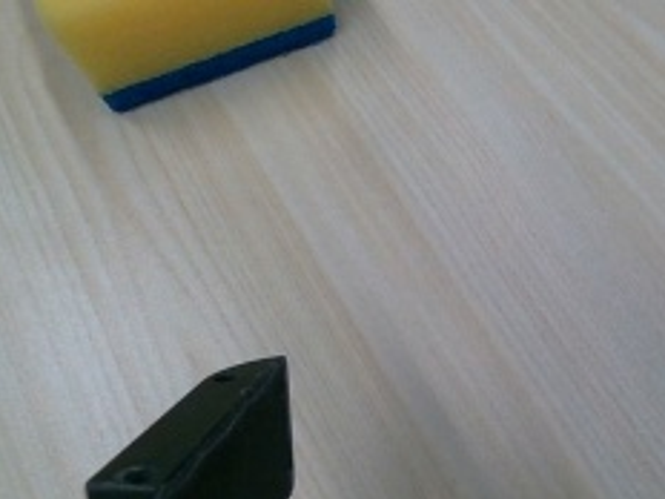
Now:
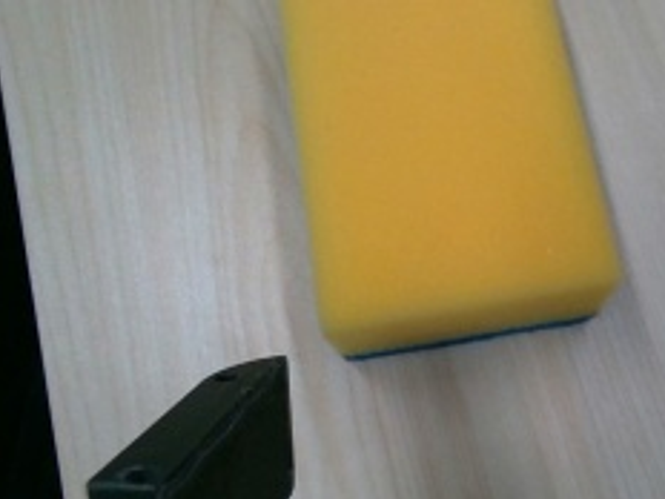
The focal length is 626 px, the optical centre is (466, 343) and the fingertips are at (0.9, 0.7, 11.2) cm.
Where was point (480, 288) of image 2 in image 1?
out of view
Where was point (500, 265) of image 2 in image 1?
out of view
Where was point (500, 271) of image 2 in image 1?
out of view
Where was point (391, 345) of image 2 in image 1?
[144, 76]
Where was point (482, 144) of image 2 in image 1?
out of view
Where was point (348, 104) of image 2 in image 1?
out of view
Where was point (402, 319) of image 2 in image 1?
[139, 27]
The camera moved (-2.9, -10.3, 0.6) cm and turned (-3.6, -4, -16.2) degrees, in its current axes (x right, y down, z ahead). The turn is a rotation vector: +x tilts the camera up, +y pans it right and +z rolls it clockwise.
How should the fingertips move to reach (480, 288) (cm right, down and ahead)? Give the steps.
Same point in image 1: out of view, so can't triangulate
Depth by eye ≈ 14.3 cm
Right of the camera = (x - centre x) * depth / focal length = (480 - 466) * 14.3 / 626 = 0.3 cm
Down from the camera = (y - centre y) * depth / focal length = (288 - 343) * 14.3 / 626 = -1.3 cm
From the fingertips = (right, down, depth) - fingertips = (0.3, -1.3, 14.3) - (0.9, 0.7, 11.2) = (-0.6, -2.0, 3.1) cm
Between the fingers? no
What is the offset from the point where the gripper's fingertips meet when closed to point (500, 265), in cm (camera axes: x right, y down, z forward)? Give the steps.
Same point in image 1: out of view, so can't triangulate
Depth by eye ≈ 14.3 cm
Right of the camera = (x - centre x) * depth / focal length = (500 - 466) * 14.3 / 626 = 0.8 cm
Down from the camera = (y - centre y) * depth / focal length = (265 - 343) * 14.3 / 626 = -1.8 cm
From the fingertips = (right, down, depth) - fingertips = (0.8, -1.8, 14.3) - (0.9, 0.7, 11.2) = (-0.1, -2.5, 3.1) cm
Between the fingers? no
